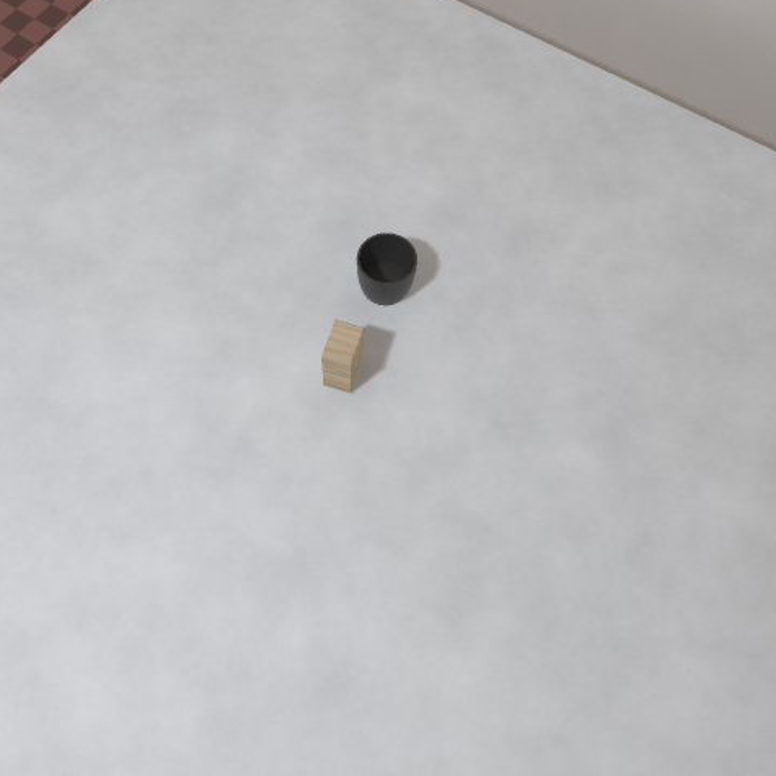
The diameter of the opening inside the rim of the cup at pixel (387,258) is 4.6 cm.
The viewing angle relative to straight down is 23°.
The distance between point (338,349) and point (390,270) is 12.2 cm.
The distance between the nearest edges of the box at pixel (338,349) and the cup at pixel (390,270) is 4.8 cm.
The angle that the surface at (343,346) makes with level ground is 0°.
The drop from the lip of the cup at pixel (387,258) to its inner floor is 3.8 cm.
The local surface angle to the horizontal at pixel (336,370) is 90°.
